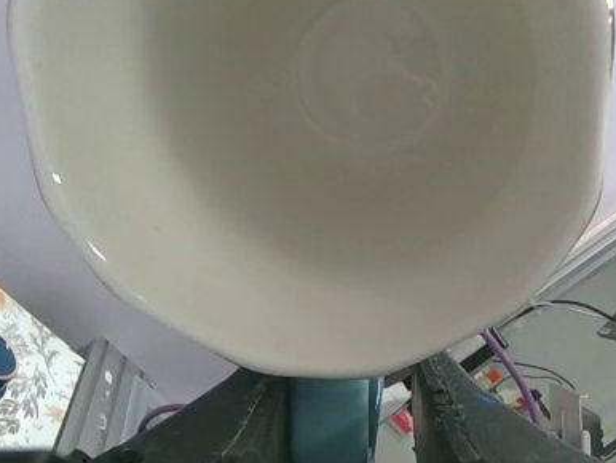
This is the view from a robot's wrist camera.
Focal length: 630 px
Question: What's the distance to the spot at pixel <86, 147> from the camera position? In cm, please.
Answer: ~9.6 centimeters

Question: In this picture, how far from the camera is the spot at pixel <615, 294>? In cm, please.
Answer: ~86.8 centimeters

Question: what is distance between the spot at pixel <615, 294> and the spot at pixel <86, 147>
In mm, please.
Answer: ~914 millimeters

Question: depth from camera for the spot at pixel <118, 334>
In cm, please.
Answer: ~75.3 centimeters

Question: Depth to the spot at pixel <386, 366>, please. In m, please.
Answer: ~0.095 meters

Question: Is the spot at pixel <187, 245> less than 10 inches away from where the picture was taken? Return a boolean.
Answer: true

